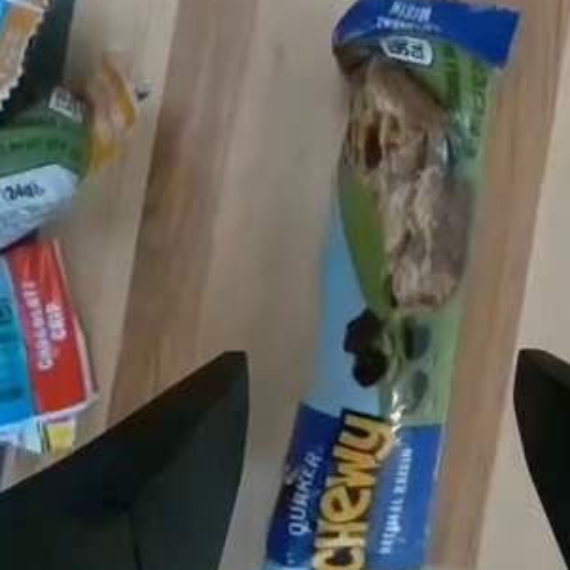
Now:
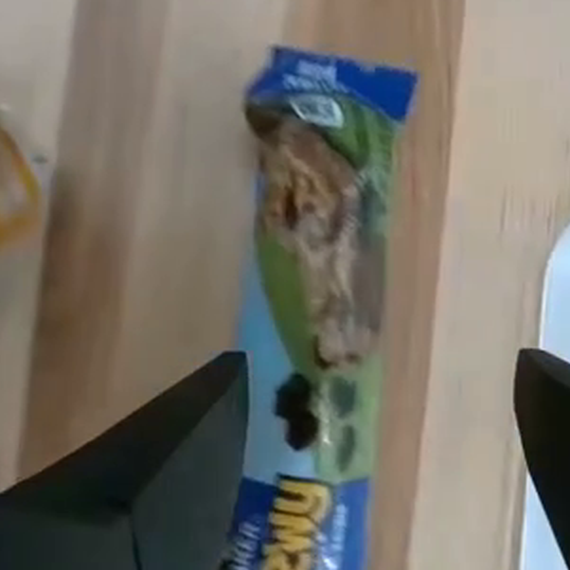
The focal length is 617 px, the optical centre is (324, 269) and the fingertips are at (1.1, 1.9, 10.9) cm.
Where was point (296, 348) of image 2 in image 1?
[369, 285]
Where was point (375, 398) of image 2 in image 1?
[452, 344]
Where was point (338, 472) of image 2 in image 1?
[405, 416]
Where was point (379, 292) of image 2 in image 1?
[463, 236]
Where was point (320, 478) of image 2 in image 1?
[386, 417]
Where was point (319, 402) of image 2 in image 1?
[389, 341]
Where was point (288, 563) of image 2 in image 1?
[349, 497]
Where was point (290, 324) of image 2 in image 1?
[366, 262]
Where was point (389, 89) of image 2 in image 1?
[487, 29]
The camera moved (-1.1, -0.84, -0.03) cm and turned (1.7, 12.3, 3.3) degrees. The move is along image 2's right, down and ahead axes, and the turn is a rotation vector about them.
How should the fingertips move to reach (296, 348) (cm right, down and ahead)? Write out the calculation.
Same point in image 1: (369, 285)
Lens distortion: small
With the camera's turn undone = (369, 285) rotated by (-1.7, -12.3, -3.3) degrees = (237, 305)
Parallax in x = 237 - 296 = -59 px
Pixels from centre = 237 - 324 = -87 px
Depth = (focal length × move right - pixels from centre × move ahead) / parallax = (617 × (-1.1) - (-87) × (-0.03)) / (-59) = (-678.7 - 2.61) / (-59) = -681.31 / (-59) = 11.5 cm
Right of the camera = (x - centre x) × depth / focal length = (296 - 324) × 11.5 / 617 = -0.5 cm
Down from the camera = (y - centre y) × depth / focal length = (348 - 269) × 11.5 / 617 = 1.5 cm
Offset = (right, down, depth) - fingertips = (-0.5, 1.5, 11.5) - (1.1, 1.9, 10.9) = (-1.6, -0.4, 0.6) cm
Between the fingers? maybe
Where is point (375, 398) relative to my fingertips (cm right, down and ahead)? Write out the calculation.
Same point in image 1: (452, 344)
Lens distortion: small
With the camera's turn undone = (452, 344) rotated by (-1.7, -12.3, -3.3) degrees = (323, 357)
Parallax in x = 323 - 375 = -52 px
Pixels from centre = 323 - 324 = -1 px
Depth = (focal length × move right - pixels from centre × move ahead) / parallax = (617 × (-1.1) - (-1) × (-0.03)) / (-52) = (-678.7 - 0.03) / (-52) = -678.73 / (-52) = 13.1 cm
Right of the camera = (x - centre x) × depth / focal length = (375 - 324) × 13.1 / 617 = 1.1 cm
Down from the camera = (y - centre y) × depth / focal length = (398 - 269) × 13.1 / 617 = 2.7 cm
Offset = (right, down, depth) - fingertips = (1.1, 2.7, 13.1) - (1.1, 1.9, 10.9) = (0.0, 0.8, 2.2) cm
Between the fingers? no
